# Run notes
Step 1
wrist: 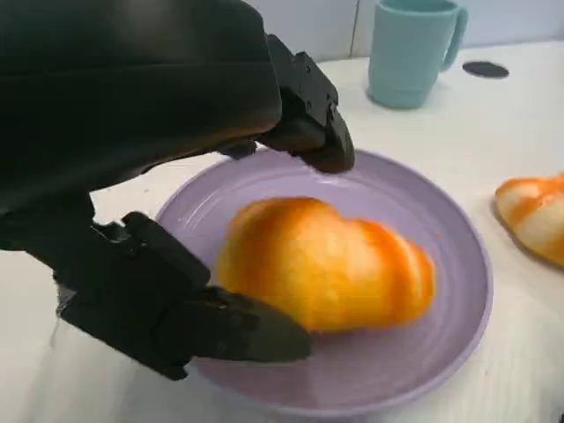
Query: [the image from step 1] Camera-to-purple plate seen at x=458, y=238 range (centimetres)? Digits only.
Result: 21.0
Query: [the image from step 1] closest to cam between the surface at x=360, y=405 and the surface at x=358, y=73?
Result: surface at x=360, y=405
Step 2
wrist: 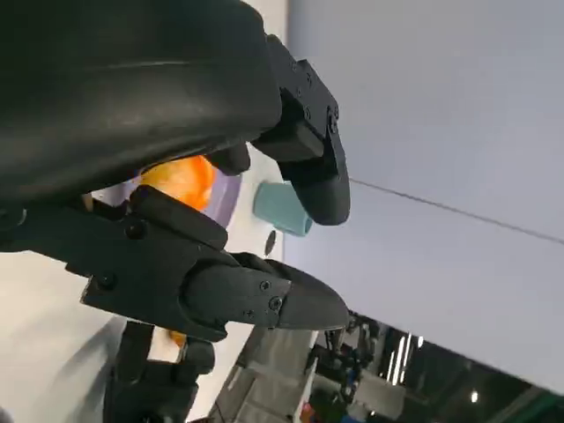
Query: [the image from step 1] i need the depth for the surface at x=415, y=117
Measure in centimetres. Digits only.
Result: 33.1
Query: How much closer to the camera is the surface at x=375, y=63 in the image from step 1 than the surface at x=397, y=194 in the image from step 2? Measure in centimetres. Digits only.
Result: 29.6
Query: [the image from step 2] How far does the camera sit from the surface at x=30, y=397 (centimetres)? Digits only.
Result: 26.7
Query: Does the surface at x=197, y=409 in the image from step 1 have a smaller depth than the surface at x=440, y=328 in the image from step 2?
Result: Yes
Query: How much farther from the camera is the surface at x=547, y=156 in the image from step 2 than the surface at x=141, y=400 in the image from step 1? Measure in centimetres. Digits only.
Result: 30.9
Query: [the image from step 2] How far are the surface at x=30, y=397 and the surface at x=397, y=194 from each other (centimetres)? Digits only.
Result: 55.7
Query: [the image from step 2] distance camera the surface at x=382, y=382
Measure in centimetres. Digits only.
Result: 378.6
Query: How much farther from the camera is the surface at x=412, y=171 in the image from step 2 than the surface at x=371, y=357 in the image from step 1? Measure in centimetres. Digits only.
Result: 41.0
